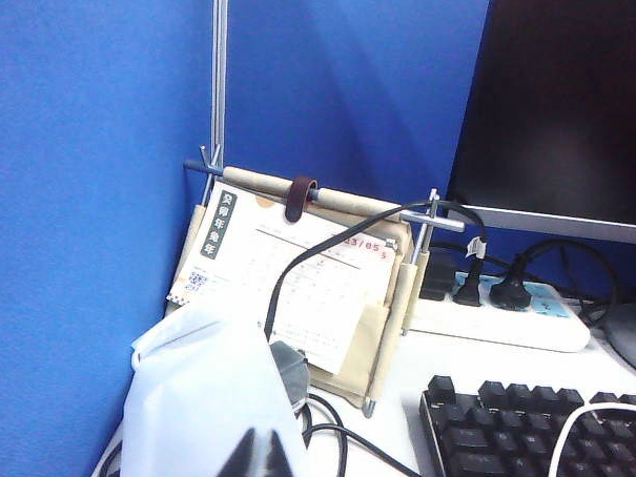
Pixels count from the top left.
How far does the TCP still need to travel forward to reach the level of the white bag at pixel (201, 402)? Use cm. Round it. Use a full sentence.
Along where the gripper points, the separation between its tips and the white bag at pixel (201, 402) is 13 centimeters.
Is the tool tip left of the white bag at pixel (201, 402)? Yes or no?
no
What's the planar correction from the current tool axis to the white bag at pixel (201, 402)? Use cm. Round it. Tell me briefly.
You'd move 5 centimeters to the left and 14 centimeters down.
